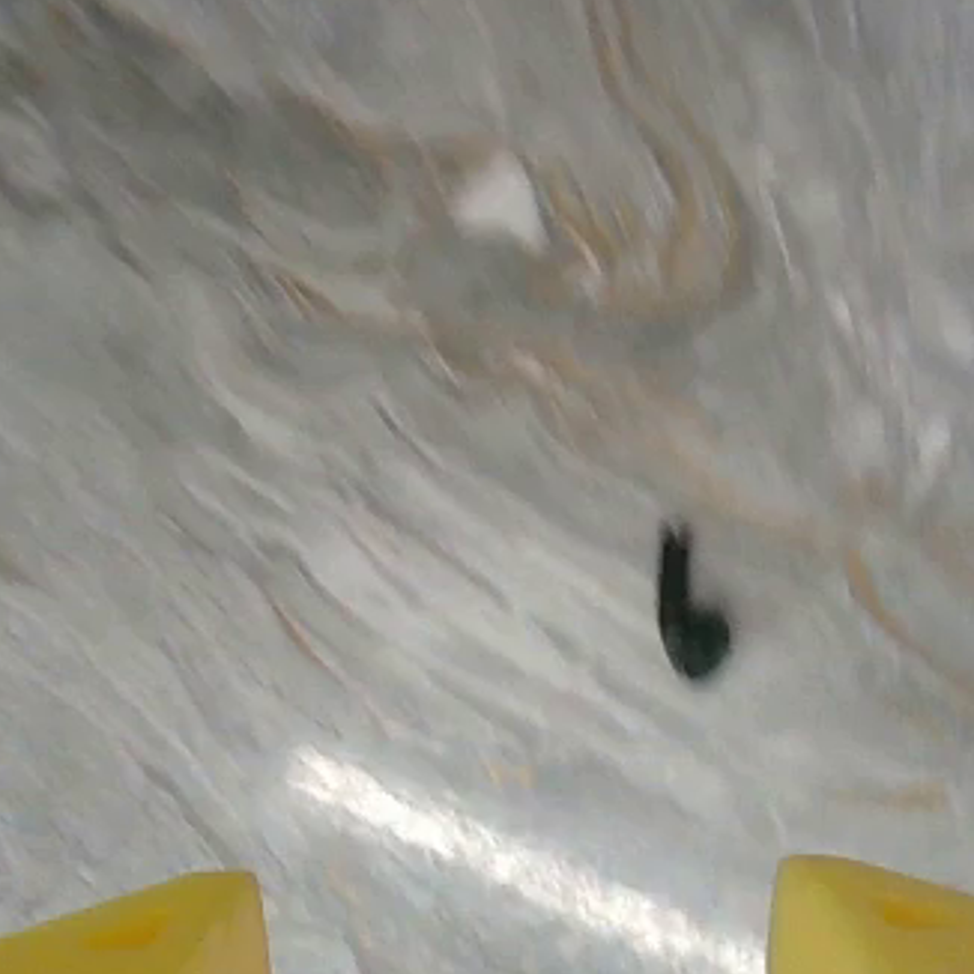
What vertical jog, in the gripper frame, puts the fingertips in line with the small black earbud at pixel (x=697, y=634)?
It's 6.5 centimetres down in the gripper's frame.
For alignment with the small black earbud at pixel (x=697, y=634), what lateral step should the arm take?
Roughly 3.8 centimetres to the right.
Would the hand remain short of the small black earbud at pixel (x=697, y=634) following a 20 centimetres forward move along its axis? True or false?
false
